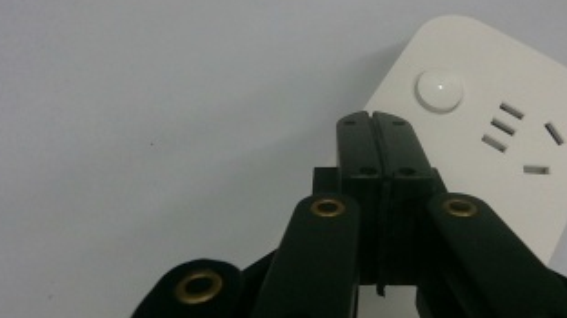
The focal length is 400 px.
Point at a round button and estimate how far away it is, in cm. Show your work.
Pixel: (440, 89)
Endpoints: (417, 91), (462, 91)
Apparent size = 462 − 417 = 45 px
True size ≈ 1.5 cm
Distance from the camera = focal length × true size ÷ apparent size = 400 × 1.5 ÷ 45 = 13.3 cm
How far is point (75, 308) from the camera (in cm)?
12.9
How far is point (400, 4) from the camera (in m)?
0.172
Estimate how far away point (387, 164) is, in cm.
8.5
